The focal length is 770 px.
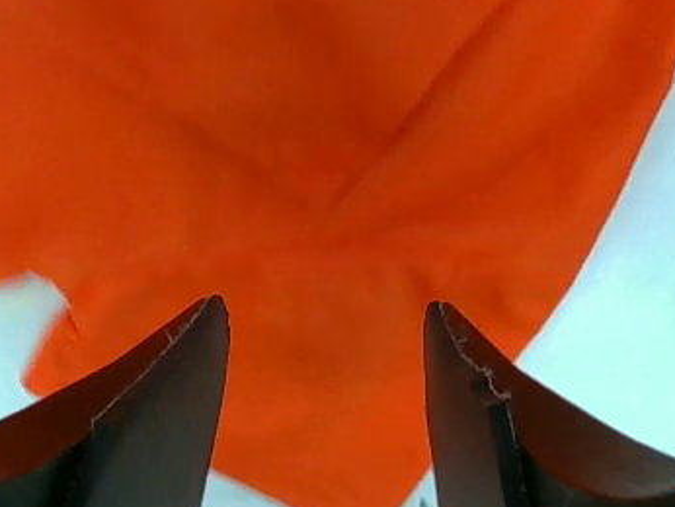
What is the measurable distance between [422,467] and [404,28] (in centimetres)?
16.3

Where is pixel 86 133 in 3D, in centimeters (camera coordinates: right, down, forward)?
(-8.3, -4.0, 25.5)

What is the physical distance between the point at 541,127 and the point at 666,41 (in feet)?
0.15

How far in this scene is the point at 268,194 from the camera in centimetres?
26.2

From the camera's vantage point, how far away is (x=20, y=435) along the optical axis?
0.273 ft

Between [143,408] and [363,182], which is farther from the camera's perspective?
[363,182]

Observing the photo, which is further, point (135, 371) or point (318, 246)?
point (318, 246)

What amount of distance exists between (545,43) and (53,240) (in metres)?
0.18

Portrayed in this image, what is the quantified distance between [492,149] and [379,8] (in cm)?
5.9

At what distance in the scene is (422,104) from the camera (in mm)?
249

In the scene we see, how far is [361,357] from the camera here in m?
0.28

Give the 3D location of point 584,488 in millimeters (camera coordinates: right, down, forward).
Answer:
(20, 19, 63)

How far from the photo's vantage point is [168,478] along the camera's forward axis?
0.352 feet

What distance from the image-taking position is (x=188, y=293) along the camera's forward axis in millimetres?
274

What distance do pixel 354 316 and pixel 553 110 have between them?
0.324 feet

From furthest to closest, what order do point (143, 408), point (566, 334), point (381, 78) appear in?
point (566, 334) > point (381, 78) > point (143, 408)

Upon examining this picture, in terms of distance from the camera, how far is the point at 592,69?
242 mm

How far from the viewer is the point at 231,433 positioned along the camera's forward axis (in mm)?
293

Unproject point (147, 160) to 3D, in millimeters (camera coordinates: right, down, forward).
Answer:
(-64, -31, 258)

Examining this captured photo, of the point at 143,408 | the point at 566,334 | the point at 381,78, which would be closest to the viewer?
the point at 143,408

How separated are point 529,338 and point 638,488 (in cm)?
21.4

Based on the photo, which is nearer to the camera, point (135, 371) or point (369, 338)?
point (135, 371)

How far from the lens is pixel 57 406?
9.4cm
